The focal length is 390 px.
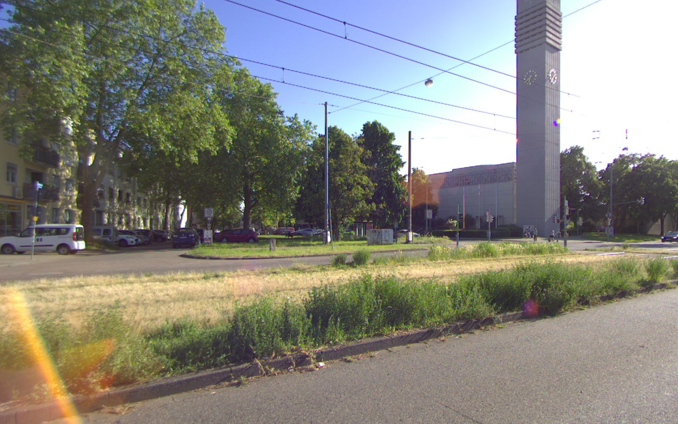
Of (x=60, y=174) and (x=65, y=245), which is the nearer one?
(x=65, y=245)

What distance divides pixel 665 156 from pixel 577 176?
1746 centimetres

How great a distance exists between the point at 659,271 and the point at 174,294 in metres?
12.4

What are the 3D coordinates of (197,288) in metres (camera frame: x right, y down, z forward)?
(-2.95, 1.55, 8.22)

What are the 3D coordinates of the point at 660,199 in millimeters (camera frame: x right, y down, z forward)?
(58875, -2266, 68658)

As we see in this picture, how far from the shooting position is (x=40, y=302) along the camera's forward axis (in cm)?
687

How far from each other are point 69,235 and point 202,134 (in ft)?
36.1

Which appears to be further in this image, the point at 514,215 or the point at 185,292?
the point at 514,215

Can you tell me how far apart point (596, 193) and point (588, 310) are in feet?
262

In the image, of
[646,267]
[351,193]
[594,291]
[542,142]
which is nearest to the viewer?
[594,291]

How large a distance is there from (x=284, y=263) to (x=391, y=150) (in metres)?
42.9

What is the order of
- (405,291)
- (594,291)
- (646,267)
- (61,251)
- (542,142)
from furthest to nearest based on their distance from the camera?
(542,142)
(61,251)
(646,267)
(594,291)
(405,291)

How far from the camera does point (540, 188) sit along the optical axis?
2430 inches

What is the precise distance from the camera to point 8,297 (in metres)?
7.63

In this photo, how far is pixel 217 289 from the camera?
8.23 metres

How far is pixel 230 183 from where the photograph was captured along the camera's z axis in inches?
1564

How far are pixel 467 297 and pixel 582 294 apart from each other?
115 inches

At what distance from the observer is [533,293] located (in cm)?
675

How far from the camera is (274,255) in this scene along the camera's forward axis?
789 inches

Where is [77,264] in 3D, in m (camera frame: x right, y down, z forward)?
(-10.28, 2.01, 15.63)

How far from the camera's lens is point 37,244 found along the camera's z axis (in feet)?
78.8

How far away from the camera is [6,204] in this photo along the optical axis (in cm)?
3118

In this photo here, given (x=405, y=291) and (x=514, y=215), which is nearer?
(x=405, y=291)
